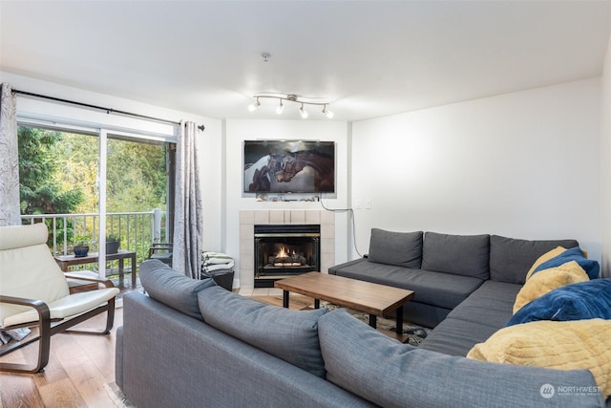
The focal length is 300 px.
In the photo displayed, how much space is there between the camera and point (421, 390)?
72cm

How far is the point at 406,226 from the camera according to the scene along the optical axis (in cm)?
398

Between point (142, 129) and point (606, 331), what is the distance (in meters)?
4.20

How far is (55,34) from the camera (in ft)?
6.86

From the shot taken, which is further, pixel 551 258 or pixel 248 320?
pixel 551 258

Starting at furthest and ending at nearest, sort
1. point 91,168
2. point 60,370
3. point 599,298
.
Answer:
point 91,168, point 60,370, point 599,298

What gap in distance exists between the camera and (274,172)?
14.1ft

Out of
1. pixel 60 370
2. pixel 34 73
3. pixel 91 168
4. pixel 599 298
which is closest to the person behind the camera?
pixel 599 298

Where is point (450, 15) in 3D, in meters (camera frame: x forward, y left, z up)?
(1.84, -0.88, 1.14)

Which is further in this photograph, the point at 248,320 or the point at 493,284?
the point at 493,284

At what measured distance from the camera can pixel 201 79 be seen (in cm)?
287

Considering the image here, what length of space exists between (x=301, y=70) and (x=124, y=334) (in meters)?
2.34

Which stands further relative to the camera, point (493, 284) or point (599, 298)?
point (493, 284)

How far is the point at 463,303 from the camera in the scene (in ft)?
7.65

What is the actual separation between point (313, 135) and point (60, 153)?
299 centimetres

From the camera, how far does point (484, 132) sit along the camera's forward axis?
337cm

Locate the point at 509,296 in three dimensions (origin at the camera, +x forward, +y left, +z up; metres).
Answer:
(2.41, -1.63, -0.74)

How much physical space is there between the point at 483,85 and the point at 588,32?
3.14ft

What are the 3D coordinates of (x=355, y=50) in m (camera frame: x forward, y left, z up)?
(2.27, -0.38, 1.16)

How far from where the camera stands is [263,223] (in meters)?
4.26

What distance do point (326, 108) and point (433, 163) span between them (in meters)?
1.50

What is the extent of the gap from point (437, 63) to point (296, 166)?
7.46ft

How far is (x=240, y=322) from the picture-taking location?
1172 millimetres
